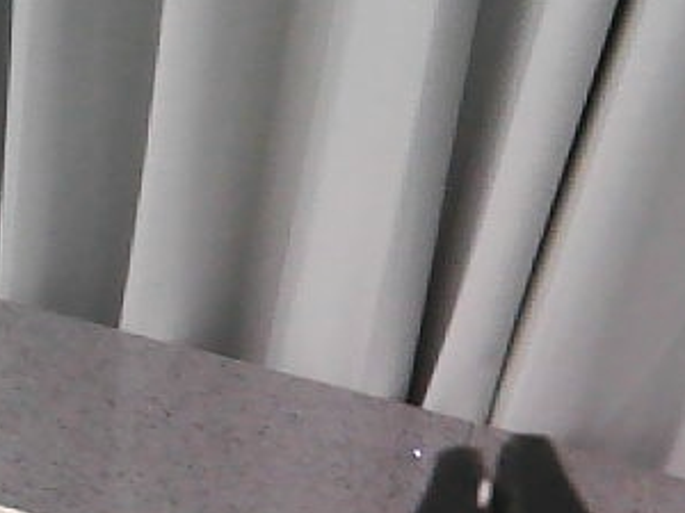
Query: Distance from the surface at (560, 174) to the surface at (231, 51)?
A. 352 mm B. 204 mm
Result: B
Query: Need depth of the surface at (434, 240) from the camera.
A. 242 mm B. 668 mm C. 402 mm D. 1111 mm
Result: B
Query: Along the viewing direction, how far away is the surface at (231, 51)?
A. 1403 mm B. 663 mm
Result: B
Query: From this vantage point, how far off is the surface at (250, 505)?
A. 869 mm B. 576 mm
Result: B
